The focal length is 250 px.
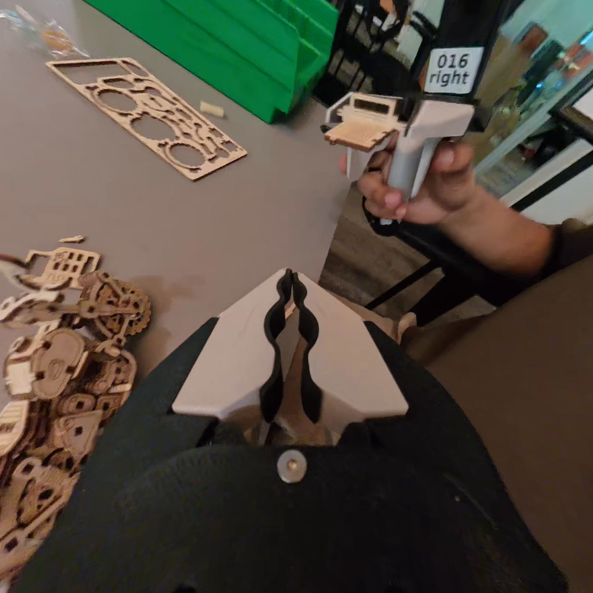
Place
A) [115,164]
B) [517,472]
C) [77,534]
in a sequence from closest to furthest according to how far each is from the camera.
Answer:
1. [77,534]
2. [517,472]
3. [115,164]

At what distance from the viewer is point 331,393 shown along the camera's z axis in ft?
0.225

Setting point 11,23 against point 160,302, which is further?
point 11,23

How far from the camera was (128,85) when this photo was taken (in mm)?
261

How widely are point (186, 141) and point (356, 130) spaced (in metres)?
0.201

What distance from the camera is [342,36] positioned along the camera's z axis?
6.293ft

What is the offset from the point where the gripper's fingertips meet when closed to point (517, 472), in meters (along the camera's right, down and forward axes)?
(0.147, 0.131, 0.012)

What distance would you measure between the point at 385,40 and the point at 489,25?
1.270m

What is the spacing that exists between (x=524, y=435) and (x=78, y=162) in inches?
15.30

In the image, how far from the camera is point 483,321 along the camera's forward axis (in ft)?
0.831

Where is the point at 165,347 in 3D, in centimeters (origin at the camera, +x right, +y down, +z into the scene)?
(-8.6, 3.3, 16.4)

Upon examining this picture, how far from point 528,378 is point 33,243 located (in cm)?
35.9

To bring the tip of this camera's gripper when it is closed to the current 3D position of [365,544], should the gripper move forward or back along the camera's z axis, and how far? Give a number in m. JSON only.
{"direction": "back", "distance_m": 0.112}

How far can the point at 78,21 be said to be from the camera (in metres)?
0.275

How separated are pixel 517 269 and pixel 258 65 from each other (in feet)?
1.333

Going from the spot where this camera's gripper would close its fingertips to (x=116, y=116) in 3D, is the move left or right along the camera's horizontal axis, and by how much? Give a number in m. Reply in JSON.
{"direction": "left", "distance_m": 0.167}

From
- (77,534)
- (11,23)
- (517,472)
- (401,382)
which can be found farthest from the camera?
(11,23)

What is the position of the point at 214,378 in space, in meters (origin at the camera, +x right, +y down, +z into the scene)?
(-0.024, 0.024, 0.072)

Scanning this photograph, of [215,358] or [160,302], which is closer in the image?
[215,358]

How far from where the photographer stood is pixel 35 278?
14.8 cm

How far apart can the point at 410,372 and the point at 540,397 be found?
0.181 metres

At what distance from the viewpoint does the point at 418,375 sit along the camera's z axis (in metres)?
0.074

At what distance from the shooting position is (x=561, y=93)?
2447mm

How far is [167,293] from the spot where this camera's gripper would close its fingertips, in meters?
0.098

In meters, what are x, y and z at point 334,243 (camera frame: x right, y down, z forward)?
(0.216, -0.306, 1.430)

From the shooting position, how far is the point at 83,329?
149mm

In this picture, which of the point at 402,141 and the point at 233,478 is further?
the point at 402,141
